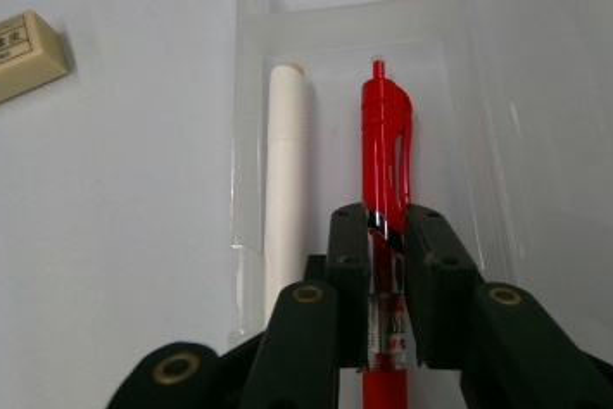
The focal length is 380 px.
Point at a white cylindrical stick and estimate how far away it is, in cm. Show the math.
Location: (285, 173)
Opposite edges: (266, 193), (306, 194)
Apparent size = sqrt((306 - 266)**2 + (194 - 193)**2) = 40 px
Actual size ~ 1.2 cm
Depth = focal length * actual size / apparent size = 380 * 1.2 / 40 = 11.4 cm
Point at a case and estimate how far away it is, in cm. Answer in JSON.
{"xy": [330, 161], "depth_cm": 12.4}
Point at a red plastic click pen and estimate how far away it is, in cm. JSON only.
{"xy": [387, 138], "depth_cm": 9.6}
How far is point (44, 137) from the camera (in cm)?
13.7
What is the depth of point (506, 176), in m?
0.12
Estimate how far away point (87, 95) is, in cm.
14.0
